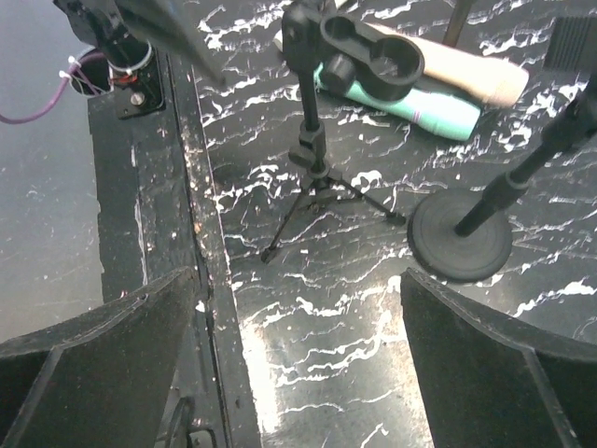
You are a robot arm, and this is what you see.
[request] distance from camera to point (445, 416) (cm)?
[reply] Depth: 10.4 centimeters.
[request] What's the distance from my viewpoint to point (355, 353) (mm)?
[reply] 382 millimeters.
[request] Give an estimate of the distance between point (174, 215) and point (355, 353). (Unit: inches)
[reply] It's about 10.7 inches.
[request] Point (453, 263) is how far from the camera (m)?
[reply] The camera is 0.386 meters from point (453, 263).
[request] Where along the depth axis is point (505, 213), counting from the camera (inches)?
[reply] Approximately 16.2 inches.
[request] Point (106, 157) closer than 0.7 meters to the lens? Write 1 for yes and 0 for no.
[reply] 1
